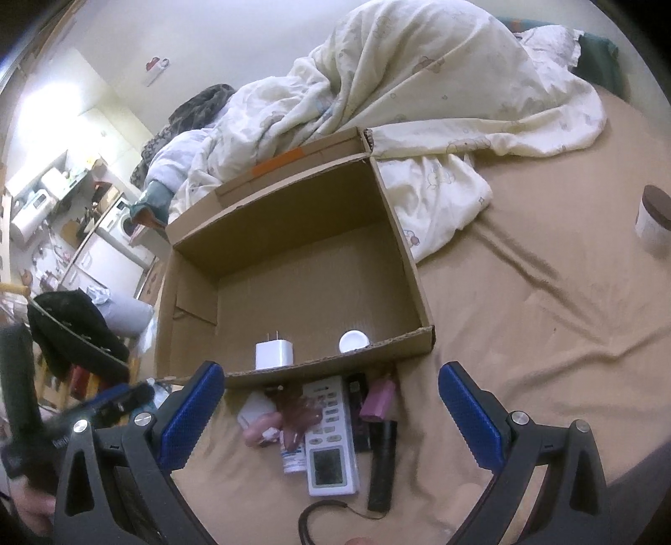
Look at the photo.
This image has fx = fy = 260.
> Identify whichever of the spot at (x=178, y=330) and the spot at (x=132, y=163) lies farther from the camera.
the spot at (x=132, y=163)
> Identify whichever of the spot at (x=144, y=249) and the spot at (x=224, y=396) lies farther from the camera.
the spot at (x=144, y=249)
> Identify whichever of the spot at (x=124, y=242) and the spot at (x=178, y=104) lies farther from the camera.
the spot at (x=124, y=242)
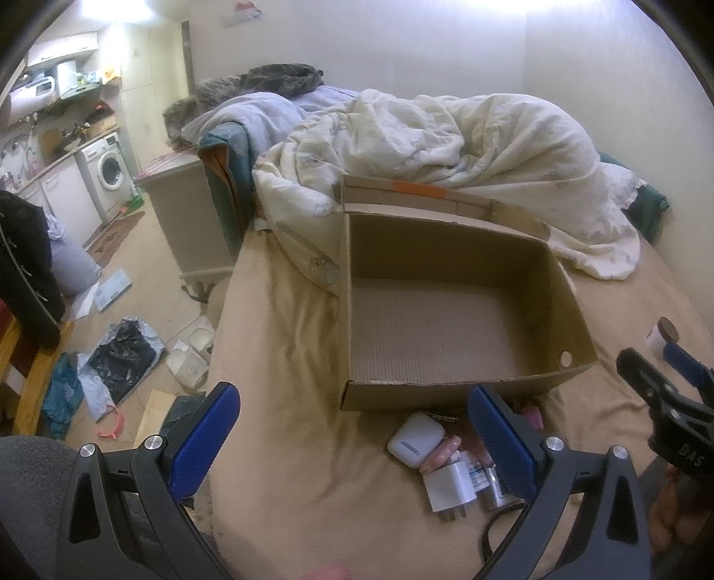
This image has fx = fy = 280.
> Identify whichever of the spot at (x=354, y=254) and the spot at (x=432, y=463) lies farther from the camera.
the spot at (x=354, y=254)
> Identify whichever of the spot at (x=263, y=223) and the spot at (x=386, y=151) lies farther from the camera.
the spot at (x=263, y=223)
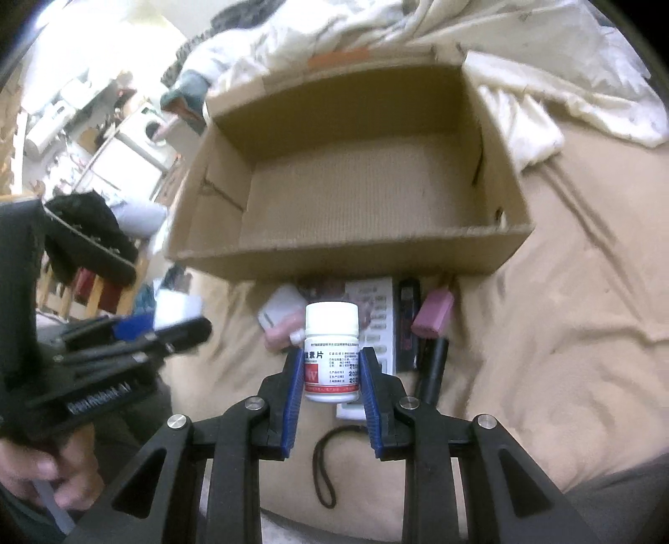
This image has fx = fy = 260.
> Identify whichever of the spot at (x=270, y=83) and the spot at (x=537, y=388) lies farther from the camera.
the spot at (x=270, y=83)
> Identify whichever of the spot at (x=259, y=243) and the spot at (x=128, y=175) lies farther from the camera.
the spot at (x=128, y=175)
